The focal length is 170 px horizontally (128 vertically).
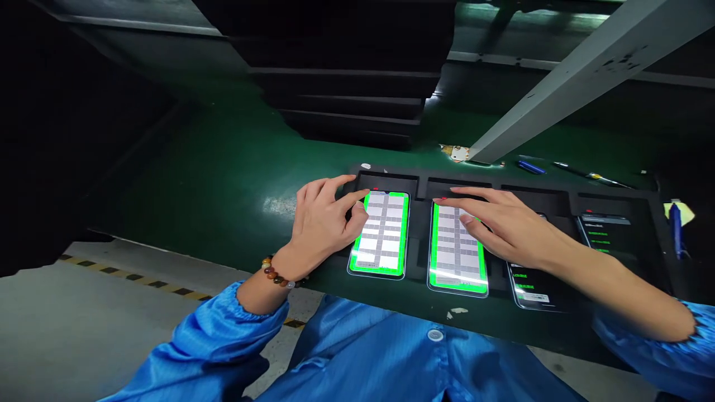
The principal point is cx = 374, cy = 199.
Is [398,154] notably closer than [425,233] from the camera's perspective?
No

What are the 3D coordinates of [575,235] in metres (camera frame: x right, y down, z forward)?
(0.315, 0.075, 0.273)

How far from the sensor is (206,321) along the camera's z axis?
20.5 centimetres

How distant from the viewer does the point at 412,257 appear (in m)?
0.250

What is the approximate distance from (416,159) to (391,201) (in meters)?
0.119

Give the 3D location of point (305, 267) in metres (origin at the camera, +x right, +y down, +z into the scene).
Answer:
(-0.091, 0.116, 0.223)

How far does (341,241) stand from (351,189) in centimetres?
11.5

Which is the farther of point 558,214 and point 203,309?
point 558,214

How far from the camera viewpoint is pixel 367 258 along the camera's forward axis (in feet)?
0.799

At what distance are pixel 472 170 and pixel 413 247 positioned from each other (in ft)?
0.671

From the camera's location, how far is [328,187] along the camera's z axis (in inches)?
9.24

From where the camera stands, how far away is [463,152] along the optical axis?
13.19 inches

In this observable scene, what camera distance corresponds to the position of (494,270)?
9.43 inches

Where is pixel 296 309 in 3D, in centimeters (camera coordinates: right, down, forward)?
(-45.8, 84.0, 99.7)

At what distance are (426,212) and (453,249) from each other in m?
0.080

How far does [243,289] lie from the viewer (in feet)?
0.736

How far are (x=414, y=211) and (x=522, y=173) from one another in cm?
21.7

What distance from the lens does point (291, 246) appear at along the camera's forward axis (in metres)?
0.227

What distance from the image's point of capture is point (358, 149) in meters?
0.331

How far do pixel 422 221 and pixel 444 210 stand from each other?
4.3 cm
